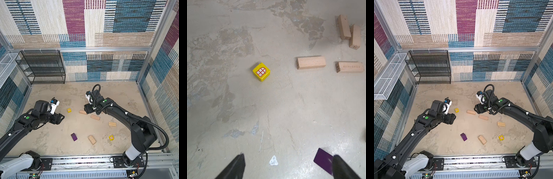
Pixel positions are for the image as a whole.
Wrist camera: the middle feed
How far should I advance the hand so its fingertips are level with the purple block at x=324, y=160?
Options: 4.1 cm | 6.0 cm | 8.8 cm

8.8 cm

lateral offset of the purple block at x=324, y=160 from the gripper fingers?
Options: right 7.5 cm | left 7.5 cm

right 7.5 cm

